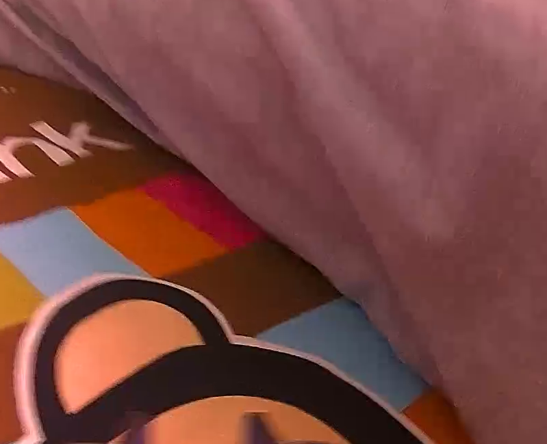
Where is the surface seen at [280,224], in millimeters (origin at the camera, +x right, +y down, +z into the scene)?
(4, 1, 324)

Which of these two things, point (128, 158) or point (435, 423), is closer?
point (435, 423)

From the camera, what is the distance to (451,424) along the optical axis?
264 millimetres

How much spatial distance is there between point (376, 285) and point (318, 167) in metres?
0.074

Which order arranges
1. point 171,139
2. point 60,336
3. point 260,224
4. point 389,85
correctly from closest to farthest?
1. point 389,85
2. point 60,336
3. point 260,224
4. point 171,139

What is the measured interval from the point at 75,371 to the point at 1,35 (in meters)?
0.418

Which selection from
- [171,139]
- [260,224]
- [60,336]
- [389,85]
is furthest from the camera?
[171,139]

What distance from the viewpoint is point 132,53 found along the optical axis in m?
0.337

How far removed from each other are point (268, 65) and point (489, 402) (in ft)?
0.639

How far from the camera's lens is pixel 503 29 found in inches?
6.45

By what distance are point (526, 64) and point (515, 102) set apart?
1.5 cm

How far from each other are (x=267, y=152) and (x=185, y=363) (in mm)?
126

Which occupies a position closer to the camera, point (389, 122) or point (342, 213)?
point (389, 122)

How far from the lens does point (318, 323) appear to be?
30.0 centimetres

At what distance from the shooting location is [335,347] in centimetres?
28.9

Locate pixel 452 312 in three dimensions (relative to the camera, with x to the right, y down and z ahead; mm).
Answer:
(81, 38, 215)

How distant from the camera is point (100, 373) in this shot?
23.3cm

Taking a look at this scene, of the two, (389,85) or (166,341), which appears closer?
(389,85)

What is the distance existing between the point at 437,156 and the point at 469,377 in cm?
10.5

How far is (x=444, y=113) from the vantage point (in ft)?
0.615

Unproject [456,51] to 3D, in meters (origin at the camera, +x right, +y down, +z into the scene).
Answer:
(0.071, -0.066, 0.179)

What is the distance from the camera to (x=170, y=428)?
0.723 ft

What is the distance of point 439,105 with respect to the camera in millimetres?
188
